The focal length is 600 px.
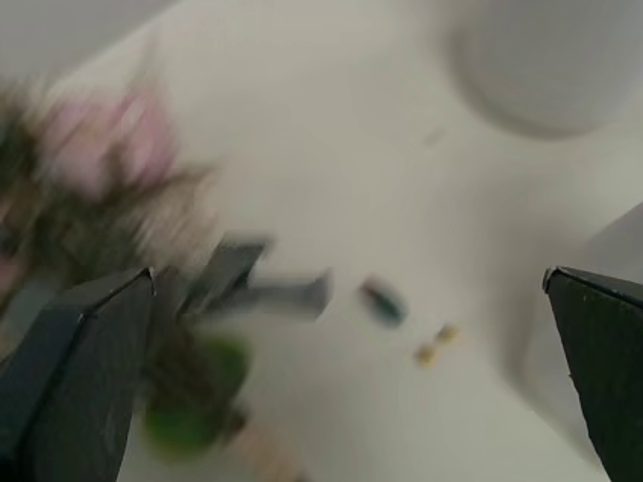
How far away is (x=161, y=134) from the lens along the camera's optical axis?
0.660 feet

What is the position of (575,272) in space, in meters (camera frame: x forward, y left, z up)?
(0.101, -0.042, -0.005)

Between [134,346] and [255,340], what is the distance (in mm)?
136

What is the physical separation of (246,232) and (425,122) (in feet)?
0.327

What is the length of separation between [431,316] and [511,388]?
3.9 cm

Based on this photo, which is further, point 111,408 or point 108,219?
point 108,219

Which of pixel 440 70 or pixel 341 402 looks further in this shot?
pixel 440 70

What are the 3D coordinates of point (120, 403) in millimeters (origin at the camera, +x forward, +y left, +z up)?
(84, 29, -23)

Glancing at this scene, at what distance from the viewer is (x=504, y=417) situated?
0.713 feet

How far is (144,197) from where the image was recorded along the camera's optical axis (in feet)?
0.654

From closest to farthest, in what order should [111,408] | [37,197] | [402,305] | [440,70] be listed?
[111,408], [37,197], [402,305], [440,70]

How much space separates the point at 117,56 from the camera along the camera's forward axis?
0.956 ft

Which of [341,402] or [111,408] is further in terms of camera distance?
[341,402]

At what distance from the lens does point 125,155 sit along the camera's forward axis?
0.194 m

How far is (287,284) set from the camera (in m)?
0.236

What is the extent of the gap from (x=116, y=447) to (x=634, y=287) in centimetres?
7.7

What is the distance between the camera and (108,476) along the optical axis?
0.255ft

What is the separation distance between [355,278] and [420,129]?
3.23 inches

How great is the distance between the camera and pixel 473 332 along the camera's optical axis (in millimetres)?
232

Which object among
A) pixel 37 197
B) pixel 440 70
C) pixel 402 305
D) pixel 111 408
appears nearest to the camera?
pixel 111 408

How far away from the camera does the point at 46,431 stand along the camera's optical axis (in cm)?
6.1

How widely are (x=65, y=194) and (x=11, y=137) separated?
2.5 cm

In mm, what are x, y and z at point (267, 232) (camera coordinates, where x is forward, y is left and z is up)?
(246, 22, 3)
